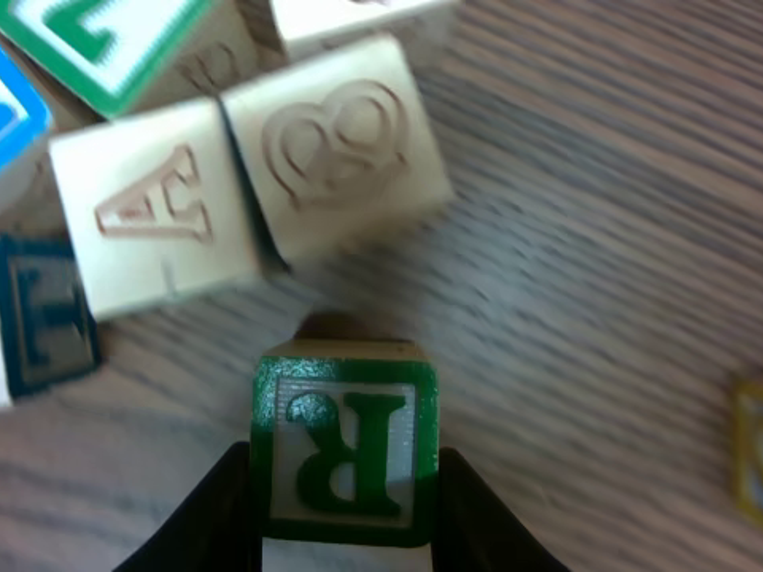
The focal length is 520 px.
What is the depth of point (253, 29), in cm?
11.5
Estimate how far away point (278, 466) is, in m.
0.080
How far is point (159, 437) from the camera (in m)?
0.114
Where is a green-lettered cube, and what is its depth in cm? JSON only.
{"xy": [143, 54], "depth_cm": 8.4}
